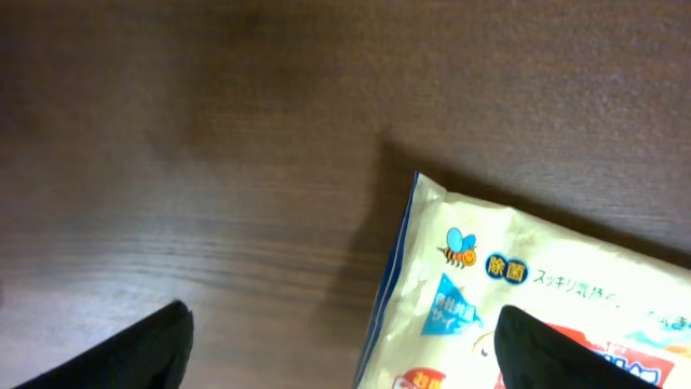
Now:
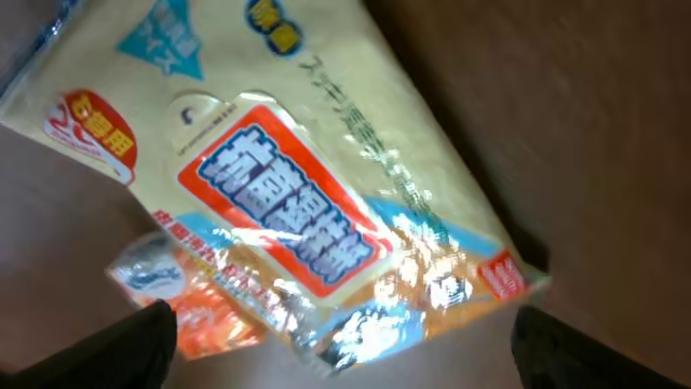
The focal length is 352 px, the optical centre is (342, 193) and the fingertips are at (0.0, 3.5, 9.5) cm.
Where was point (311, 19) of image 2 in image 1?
[523, 251]
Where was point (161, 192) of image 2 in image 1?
out of view
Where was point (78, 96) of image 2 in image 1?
[415, 374]
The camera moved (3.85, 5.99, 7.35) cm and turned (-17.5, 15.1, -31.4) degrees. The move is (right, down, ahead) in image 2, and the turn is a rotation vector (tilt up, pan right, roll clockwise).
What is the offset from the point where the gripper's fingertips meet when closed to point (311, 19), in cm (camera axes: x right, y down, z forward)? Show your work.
Same point in image 1: (523, 251)
Lens distortion: small
With the camera's turn undone = (523, 251) rotated by (17.5, -15.1, 31.4) degrees = (395, 200)
Shift in y = 200 - 19 = 181 px
Pixels from centre = 200 - 193 = 7 px
Depth = (focal length × move down - pixels from centre × move ahead) / shift = (352 × 5.99 - 7 × 7.35) / 181 = (2108.48 - 51.45) / 181 = 2057.03 / 181 = 11.4 cm
Right of the camera = (x - centre x) × depth / focal length = (311 - 342) × 11.4 / 352 = -1.0 cm
Down from the camera = (y - centre y) × depth / focal length = (19 - 193) × 11.4 / 352 = -5.6 cm
From the fingertips = (right, down, depth) - fingertips = (-1.0, -5.6, 11.4) - (0.0, 3.5, 9.5) = (-1.0, -9.1, 1.9) cm
Is that point where the fingertips would close? no
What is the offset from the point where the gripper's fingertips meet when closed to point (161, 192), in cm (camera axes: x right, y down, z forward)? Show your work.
Same point in image 1: out of view, so can't triangulate
Depth by eye ≈ 12.8 cm
Right of the camera = (x - centre x) × depth / focal length = (161 - 342) × 12.8 / 352 = -6.6 cm
Down from the camera = (y - centre y) × depth / focal length = (192 - 193) × 12.8 / 352 = 0.0 cm
From the fingertips = (right, down, depth) - fingertips = (-6.6, 0.0, 12.8) - (0.0, 3.5, 9.5) = (-6.6, -3.5, 3.3) cm
Is that point where the fingertips would close? no
